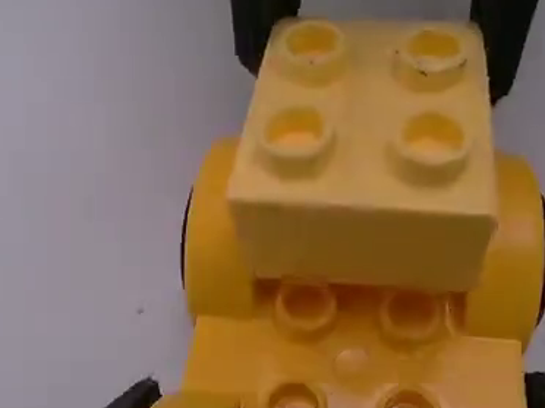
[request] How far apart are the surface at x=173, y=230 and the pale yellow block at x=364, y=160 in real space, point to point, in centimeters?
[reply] Straight line: 6.5 centimeters.
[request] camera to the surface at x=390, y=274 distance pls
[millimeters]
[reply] It's 76 millimeters away.
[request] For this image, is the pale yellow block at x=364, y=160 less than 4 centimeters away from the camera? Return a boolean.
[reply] False
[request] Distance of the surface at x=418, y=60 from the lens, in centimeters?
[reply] Roughly 7.8 centimeters from the viewpoint.
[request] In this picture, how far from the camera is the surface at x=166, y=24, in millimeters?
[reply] The camera is 162 millimeters from the surface at x=166, y=24.
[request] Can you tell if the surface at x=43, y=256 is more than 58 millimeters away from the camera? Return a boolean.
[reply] True
